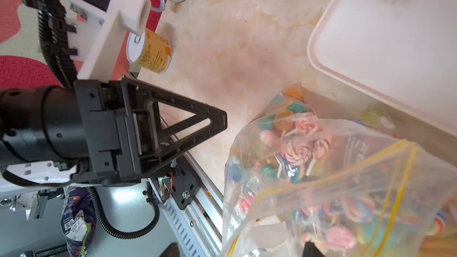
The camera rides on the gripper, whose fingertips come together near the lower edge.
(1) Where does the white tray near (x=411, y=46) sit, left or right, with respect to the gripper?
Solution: For the white tray near (x=411, y=46), it's right.
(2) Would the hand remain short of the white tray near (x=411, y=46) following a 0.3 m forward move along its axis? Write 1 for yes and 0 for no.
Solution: 0
